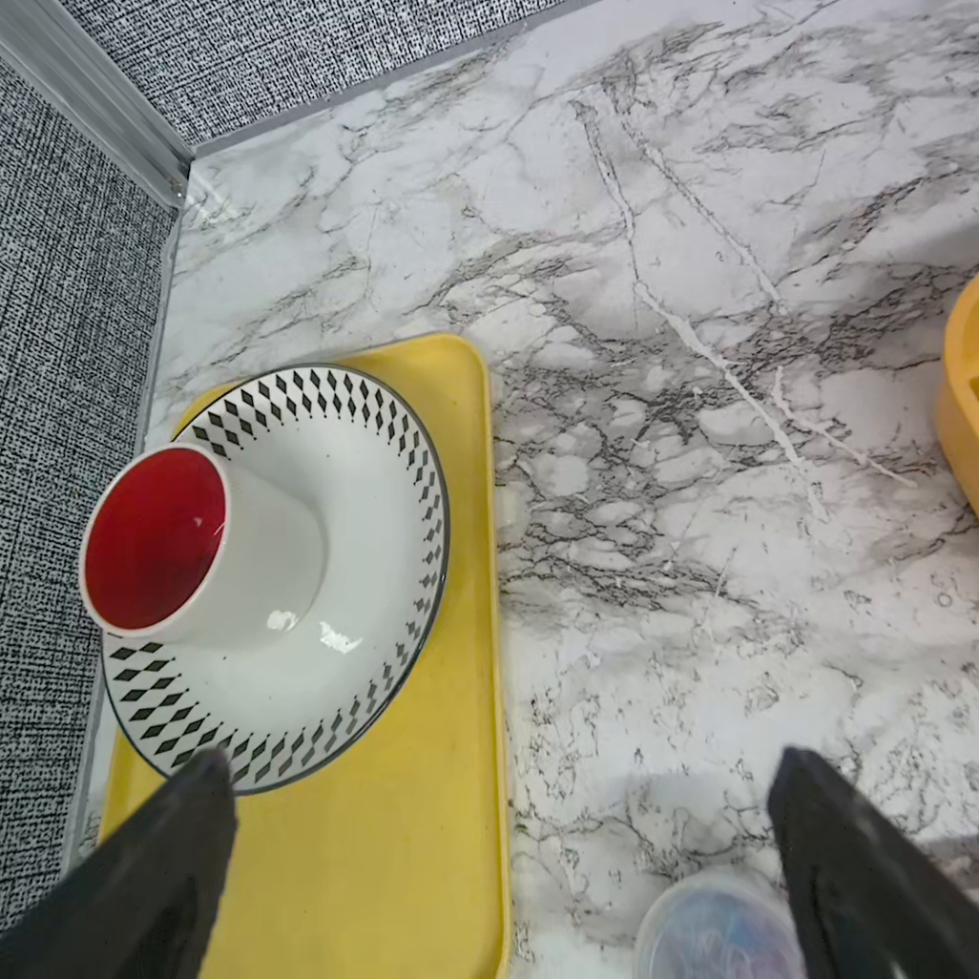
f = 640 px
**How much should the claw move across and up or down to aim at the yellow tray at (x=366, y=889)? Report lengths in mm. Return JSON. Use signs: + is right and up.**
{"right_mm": -55, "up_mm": -213}

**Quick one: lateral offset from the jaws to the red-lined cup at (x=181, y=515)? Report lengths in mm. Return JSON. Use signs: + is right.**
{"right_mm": -156}

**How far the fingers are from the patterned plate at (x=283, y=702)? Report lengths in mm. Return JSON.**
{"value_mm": 256}

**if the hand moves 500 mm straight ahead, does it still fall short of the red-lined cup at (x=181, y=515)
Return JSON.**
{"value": false}

